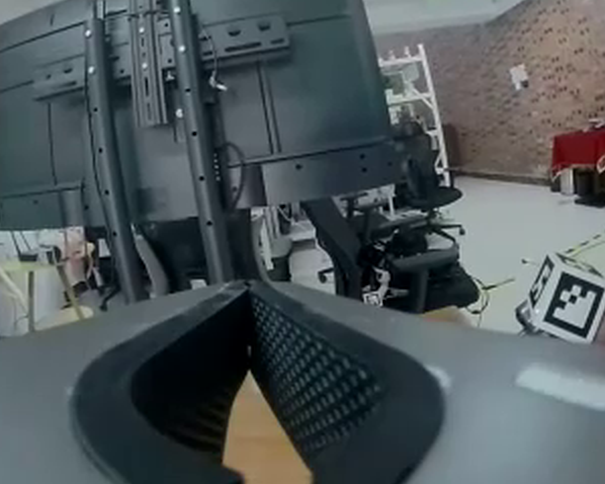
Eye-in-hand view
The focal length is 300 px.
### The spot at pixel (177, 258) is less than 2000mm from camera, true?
Yes

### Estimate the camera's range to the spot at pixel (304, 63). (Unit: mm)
About 633mm

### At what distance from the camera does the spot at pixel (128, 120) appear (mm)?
About 605mm

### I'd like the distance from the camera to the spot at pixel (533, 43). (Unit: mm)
About 3041mm

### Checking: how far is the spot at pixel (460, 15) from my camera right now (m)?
About 3.128m

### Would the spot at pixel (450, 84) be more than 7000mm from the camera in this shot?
No

